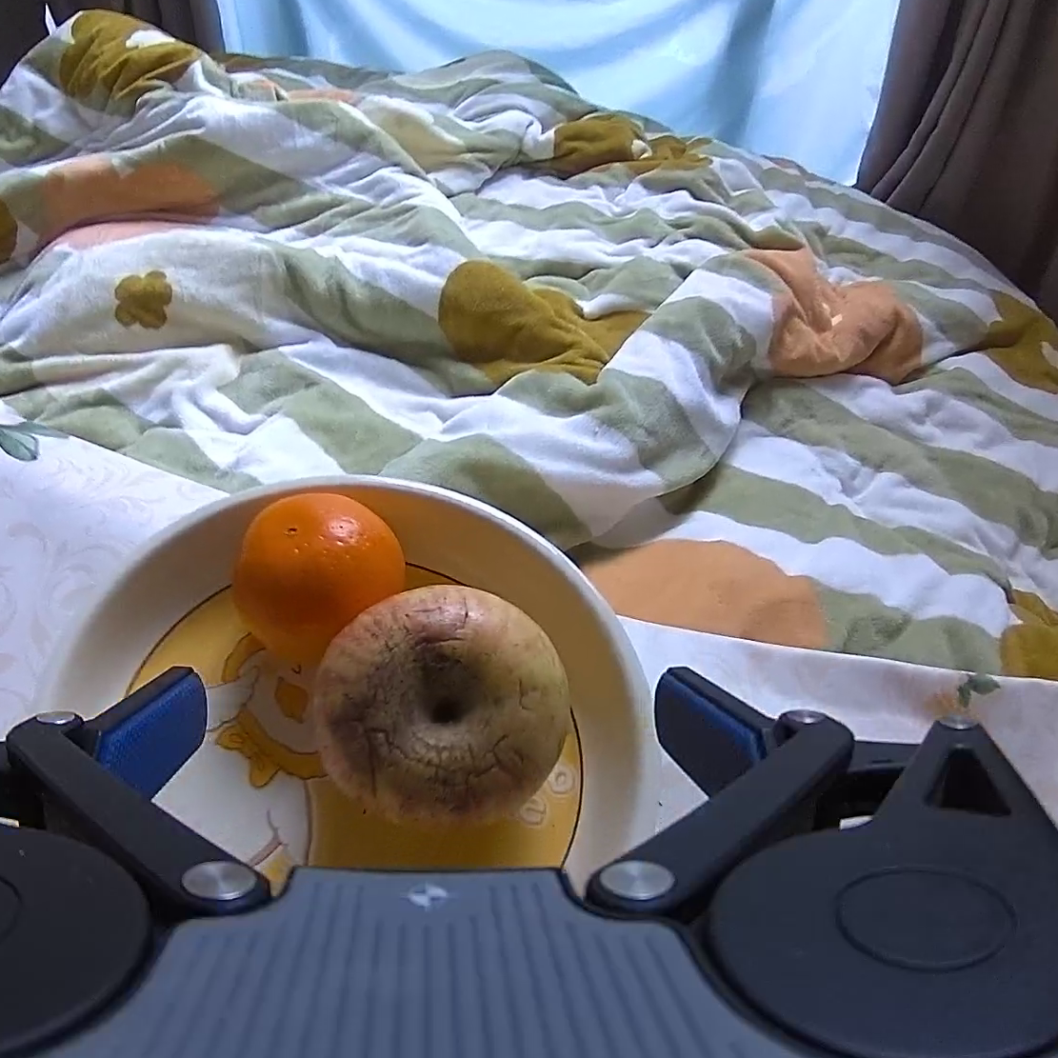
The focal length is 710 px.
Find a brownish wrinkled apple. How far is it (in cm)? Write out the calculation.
Pixel: (439, 705)
Opposite edges: (310, 703), (568, 703)
Span in the image = 568 - 310 = 258 px
Physical span ≈ 6.9 cm
Depth = focal length * physical span / span in the image = 710 * 6.9 / 258 = 19.0 cm
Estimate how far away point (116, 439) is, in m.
0.573
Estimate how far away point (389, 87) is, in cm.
95.9
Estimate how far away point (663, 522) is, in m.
0.501
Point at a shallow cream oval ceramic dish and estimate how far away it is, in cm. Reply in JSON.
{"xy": [253, 787], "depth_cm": 21.6}
